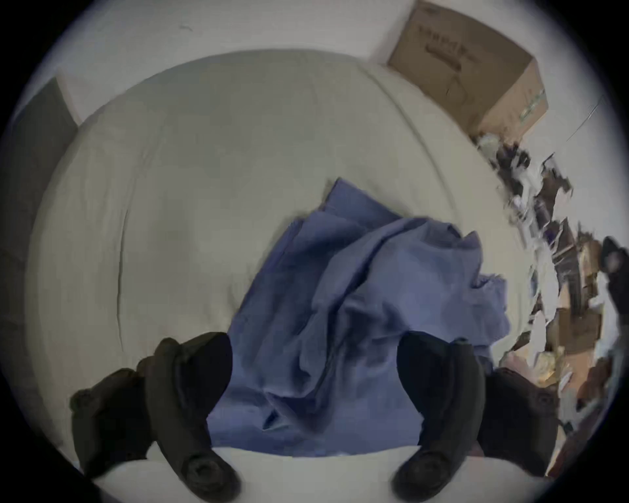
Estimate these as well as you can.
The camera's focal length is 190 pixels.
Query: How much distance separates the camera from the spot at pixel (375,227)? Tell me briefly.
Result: It's 0.190 m away.
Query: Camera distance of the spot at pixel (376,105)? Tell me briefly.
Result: It's roughly 0.299 m from the lens.
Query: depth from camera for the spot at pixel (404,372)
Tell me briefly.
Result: 0.075 m.
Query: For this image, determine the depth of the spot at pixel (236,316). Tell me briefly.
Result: I'd say 0.140 m.
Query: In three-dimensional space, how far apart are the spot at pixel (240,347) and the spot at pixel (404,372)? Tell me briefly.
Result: Around 0.123 m, point to point.
